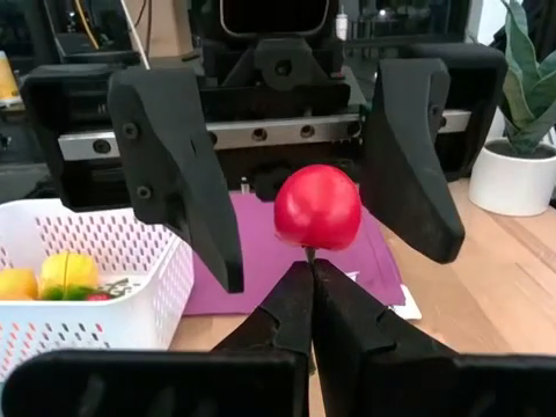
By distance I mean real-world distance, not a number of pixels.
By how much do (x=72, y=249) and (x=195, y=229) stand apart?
0.313 metres

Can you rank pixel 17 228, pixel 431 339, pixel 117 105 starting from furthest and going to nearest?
pixel 17 228
pixel 117 105
pixel 431 339

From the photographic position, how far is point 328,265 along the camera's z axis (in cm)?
10.1

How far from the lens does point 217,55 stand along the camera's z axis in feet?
0.487

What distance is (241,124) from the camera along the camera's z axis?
5.91 inches

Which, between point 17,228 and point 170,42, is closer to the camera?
point 17,228

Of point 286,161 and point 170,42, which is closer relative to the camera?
point 286,161

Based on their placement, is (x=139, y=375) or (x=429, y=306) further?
(x=429, y=306)

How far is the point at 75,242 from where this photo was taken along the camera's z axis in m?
0.363

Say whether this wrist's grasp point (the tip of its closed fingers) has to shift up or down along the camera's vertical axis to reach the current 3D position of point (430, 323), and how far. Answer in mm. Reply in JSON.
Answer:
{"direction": "down", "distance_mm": 74}

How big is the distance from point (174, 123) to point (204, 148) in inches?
0.48

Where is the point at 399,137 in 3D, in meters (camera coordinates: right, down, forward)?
(0.041, -0.024, 0.126)

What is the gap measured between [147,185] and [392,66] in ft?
0.319

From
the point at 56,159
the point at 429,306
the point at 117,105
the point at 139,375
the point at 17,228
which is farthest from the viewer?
the point at 17,228

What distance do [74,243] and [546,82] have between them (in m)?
0.509

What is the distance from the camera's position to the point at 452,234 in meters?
0.110

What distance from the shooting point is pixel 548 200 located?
460mm

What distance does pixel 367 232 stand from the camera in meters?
0.429

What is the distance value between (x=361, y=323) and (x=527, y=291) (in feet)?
1.128

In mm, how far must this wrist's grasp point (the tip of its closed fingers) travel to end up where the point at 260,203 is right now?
396

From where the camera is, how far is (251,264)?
38.3cm

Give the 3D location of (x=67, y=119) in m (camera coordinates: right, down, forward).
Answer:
(-0.077, -0.033, 0.137)

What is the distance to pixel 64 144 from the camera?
0.448 feet

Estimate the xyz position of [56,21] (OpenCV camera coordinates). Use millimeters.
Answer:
(-541, -456, 908)

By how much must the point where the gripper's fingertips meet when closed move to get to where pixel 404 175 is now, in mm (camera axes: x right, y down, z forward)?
(33, -31, 17)

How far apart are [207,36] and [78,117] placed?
60 mm

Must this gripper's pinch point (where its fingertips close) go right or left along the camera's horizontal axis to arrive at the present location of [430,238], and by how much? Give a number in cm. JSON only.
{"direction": "right", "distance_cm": 3.9}
